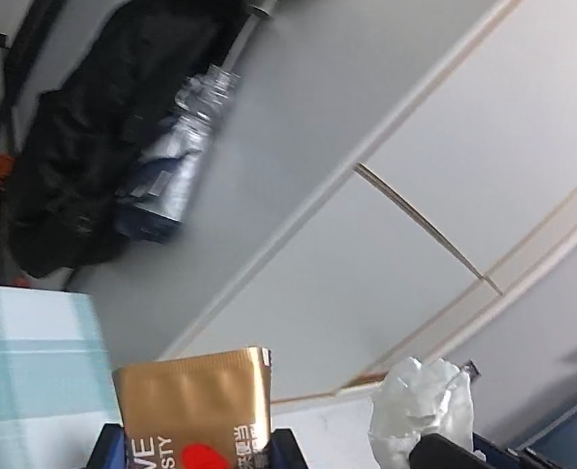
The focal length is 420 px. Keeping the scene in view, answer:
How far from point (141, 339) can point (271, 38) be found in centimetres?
43.3

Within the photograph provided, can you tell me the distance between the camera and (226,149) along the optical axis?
49.3cm

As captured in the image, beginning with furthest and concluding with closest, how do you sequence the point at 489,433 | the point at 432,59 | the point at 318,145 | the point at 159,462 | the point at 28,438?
the point at 489,433 > the point at 318,145 > the point at 432,59 > the point at 28,438 > the point at 159,462

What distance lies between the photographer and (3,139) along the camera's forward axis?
1068 millimetres

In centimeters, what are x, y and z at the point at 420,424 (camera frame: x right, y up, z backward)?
(5.4, -6.8, -14.3)

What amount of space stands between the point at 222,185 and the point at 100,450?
416mm

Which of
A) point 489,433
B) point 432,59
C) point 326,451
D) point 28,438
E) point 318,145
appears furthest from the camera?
point 489,433

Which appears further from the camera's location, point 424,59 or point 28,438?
point 424,59

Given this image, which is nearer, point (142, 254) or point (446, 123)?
point (446, 123)

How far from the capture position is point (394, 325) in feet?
3.081

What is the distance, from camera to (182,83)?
45.3 centimetres

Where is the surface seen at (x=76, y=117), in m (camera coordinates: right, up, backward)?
(-0.226, 0.144, -0.419)

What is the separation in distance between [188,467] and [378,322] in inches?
31.52

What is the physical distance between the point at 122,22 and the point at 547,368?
1771 millimetres

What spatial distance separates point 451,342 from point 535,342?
38.5 centimetres

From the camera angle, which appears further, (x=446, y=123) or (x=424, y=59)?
(x=446, y=123)

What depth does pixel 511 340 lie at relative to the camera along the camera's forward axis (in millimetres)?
1550

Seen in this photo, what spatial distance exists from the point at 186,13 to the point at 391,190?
30.6 cm

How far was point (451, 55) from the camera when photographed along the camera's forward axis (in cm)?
34.7

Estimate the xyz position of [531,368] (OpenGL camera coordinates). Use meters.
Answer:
(1.043, -0.465, -1.466)

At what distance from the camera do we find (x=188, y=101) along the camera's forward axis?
45.8cm

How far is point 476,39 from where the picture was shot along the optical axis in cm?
34.3

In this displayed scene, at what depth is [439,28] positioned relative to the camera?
35.1 cm
